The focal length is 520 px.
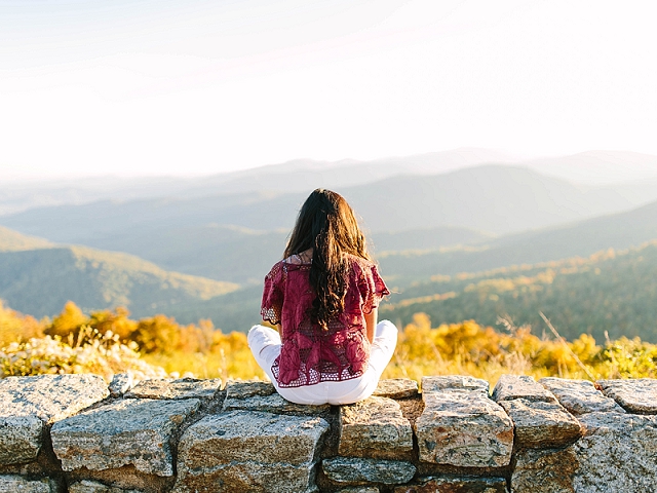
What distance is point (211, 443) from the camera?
2.39m

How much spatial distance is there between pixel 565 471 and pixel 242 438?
57.4 inches

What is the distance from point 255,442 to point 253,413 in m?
0.28

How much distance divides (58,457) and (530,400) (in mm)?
2325

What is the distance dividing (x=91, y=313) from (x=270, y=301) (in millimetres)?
8023

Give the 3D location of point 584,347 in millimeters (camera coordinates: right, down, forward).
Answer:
(3757, 1486, 7597)

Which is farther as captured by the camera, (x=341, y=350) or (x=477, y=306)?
(x=477, y=306)

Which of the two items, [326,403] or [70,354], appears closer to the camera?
[326,403]

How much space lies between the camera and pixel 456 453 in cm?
232

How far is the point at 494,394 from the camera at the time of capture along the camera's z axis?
2756mm

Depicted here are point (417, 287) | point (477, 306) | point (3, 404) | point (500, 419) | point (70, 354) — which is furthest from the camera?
point (417, 287)

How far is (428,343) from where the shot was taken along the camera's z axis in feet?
30.2

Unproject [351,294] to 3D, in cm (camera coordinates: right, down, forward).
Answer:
(12, 25, 265)

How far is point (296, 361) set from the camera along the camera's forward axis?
2.62 metres

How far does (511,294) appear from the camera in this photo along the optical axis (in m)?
28.5

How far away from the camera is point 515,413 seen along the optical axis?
2408 millimetres

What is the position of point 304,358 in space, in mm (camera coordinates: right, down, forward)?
(-122, 571, 2629)

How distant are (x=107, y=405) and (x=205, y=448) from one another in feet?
2.57

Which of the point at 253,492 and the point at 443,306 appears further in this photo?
the point at 443,306

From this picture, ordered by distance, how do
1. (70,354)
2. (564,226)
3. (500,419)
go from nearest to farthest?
(500,419)
(70,354)
(564,226)

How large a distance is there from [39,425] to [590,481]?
260cm

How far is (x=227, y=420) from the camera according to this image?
254 cm

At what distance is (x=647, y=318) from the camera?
20.7 metres
